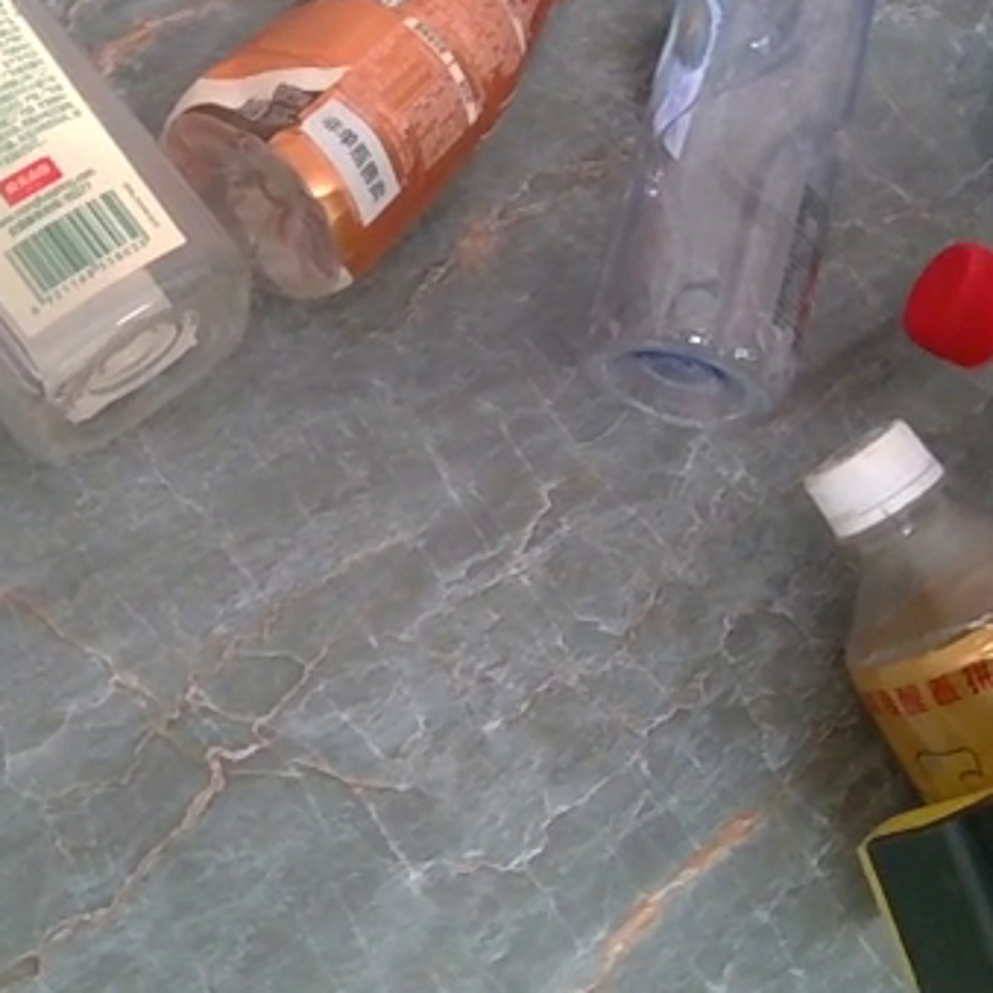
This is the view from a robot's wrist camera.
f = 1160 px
If a waterline drawn on the image rose steadily from its bottom edge, which of the red-capped bottle at (968,306) or the white-capped amber bottle at (968,640) would it reach last?
the red-capped bottle
A hand reaching in from which edge of the photo is less likely to knock the red-capped bottle at (968,306), right or left?
left
